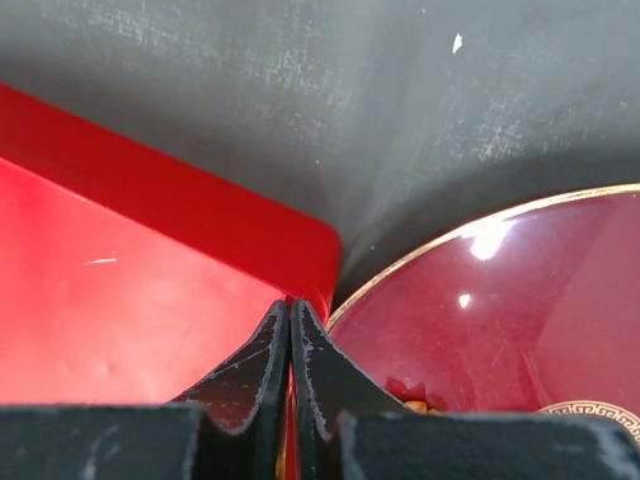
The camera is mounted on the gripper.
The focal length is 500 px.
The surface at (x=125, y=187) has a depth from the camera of 0.17 m.
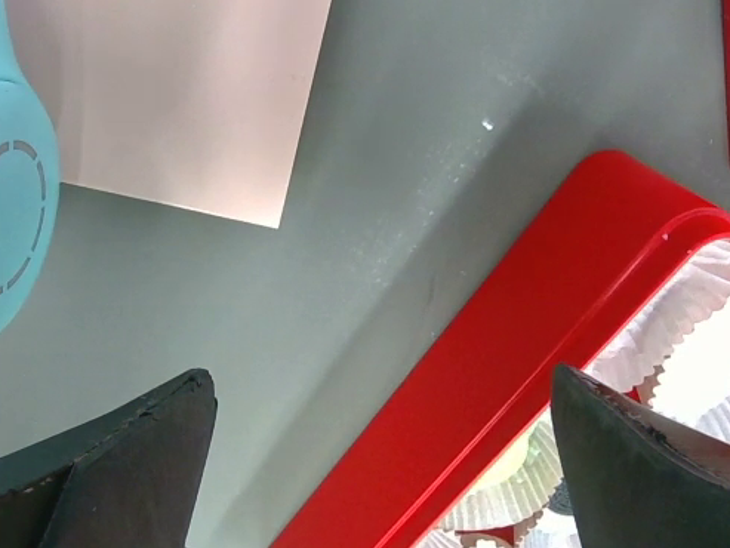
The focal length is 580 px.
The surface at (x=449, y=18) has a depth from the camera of 0.17 m.
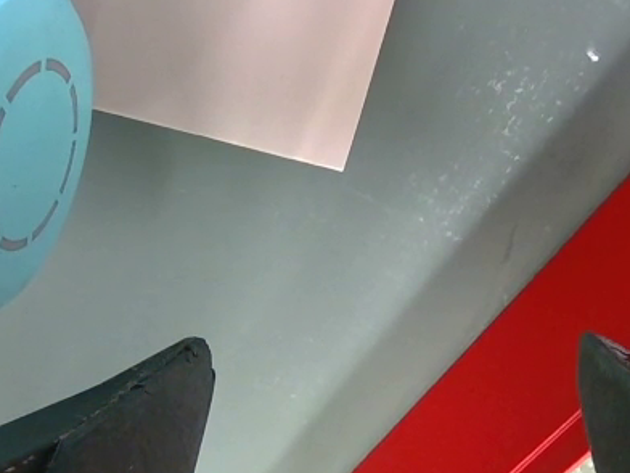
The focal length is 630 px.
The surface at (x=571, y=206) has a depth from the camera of 0.19 m.
